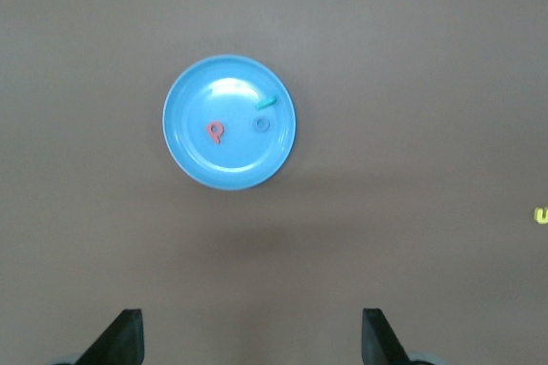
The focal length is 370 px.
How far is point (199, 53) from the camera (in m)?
0.55
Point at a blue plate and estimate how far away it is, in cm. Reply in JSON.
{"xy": [228, 109], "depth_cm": 56.3}
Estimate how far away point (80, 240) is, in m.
0.61
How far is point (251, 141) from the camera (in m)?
0.57
